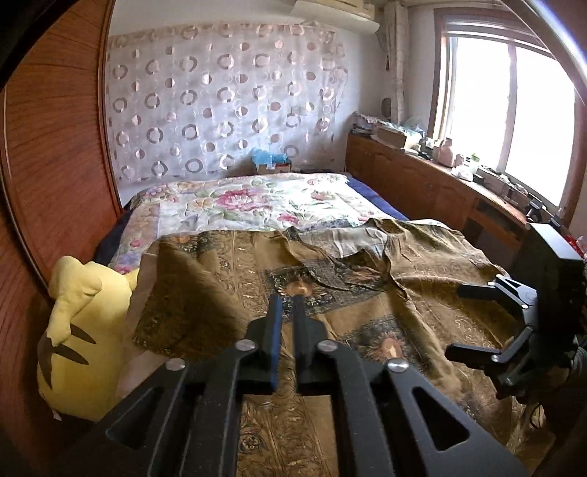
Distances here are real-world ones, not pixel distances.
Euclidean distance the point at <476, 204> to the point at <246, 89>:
1.93 meters
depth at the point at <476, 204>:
1.05 meters
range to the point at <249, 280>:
0.28 meters
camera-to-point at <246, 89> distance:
1.55 meters
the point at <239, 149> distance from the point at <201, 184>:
0.78 meters
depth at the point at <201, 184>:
1.25 meters
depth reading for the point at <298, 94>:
1.70 meters
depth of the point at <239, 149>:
1.84 meters
